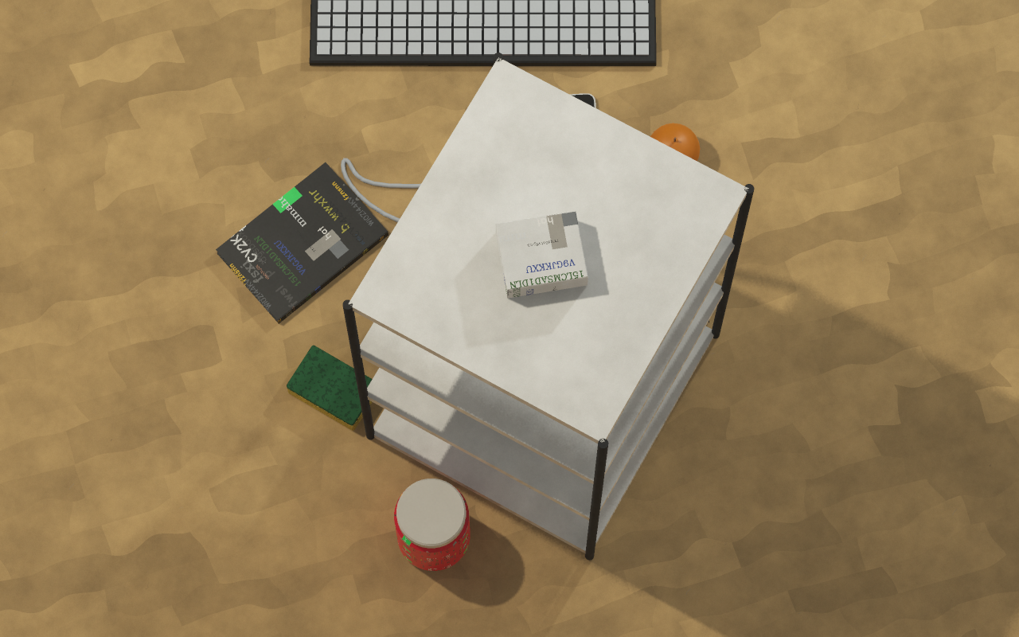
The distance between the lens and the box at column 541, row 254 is 299 cm.
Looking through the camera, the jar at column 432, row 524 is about 334 cm away.
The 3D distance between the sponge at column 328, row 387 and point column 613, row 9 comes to 61 cm.
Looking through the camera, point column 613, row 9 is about 365 cm away.
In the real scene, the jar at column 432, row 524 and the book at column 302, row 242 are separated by 43 cm, point to point.
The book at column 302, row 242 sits 356 cm from the camera.
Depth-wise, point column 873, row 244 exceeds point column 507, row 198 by 54 cm.
